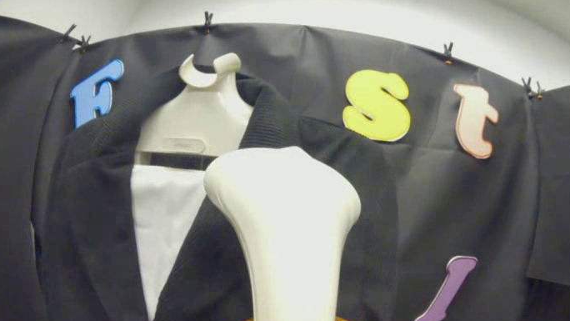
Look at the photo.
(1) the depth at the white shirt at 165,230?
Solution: About 21.1 cm from the camera.
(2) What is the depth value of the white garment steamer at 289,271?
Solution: Maybe 10.5 cm.
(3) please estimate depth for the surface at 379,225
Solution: About 22.3 cm from the camera.
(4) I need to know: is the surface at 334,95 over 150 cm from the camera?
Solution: no
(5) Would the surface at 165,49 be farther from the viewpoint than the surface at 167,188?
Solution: yes
